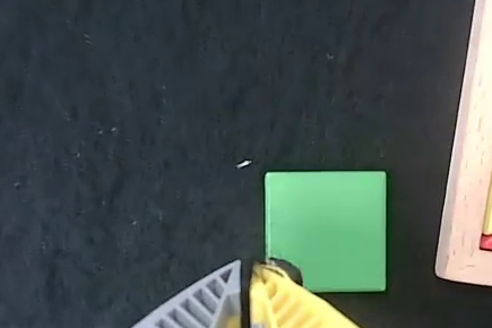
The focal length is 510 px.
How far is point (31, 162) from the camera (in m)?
0.159
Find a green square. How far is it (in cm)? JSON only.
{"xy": [324, 216], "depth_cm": 14.9}
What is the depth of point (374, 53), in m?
0.157
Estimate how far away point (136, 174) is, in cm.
15.8
